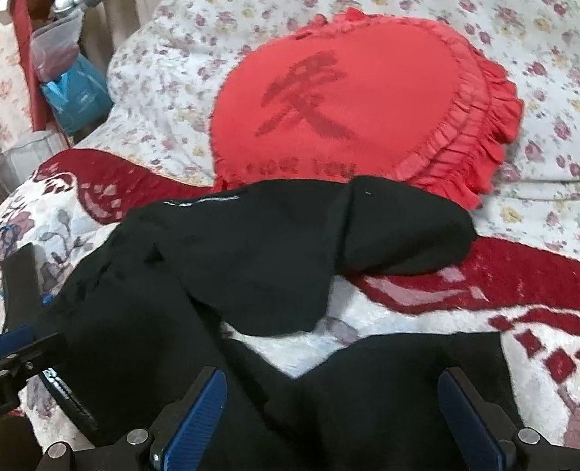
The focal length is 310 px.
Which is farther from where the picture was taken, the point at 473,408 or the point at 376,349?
the point at 376,349

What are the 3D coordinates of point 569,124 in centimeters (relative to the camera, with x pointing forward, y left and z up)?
(27.8, -36.5, 17.7)

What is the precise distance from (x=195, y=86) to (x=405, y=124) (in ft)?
1.52

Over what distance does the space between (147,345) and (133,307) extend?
0.04 meters

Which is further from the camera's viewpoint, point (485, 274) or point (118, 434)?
point (485, 274)

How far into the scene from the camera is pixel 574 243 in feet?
0.94

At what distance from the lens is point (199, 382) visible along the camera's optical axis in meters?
0.09

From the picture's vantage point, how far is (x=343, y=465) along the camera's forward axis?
0.13 metres

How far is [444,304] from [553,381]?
4.09 inches

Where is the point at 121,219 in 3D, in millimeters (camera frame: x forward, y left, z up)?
(484, 291, 38)

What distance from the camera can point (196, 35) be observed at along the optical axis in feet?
1.86

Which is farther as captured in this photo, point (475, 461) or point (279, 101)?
point (279, 101)

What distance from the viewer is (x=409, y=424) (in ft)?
0.45

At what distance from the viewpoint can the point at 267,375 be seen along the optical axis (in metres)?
0.19

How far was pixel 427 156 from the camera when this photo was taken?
28.7 centimetres

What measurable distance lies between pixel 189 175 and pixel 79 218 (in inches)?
8.48

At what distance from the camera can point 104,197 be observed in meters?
0.49

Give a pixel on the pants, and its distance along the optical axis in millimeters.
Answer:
(249, 259), 257 millimeters
